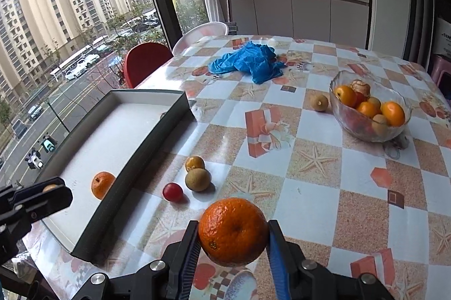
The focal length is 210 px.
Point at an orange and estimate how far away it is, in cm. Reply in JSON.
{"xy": [233, 231], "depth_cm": 9.7}
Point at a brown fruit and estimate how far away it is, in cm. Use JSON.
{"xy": [197, 179], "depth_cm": 21.3}
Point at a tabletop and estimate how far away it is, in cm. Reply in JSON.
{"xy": [388, 248], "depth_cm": 15.1}
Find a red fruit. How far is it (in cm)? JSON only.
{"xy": [172, 192], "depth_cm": 21.3}
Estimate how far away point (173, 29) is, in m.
1.081
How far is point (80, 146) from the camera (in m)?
0.318
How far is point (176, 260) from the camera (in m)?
0.081
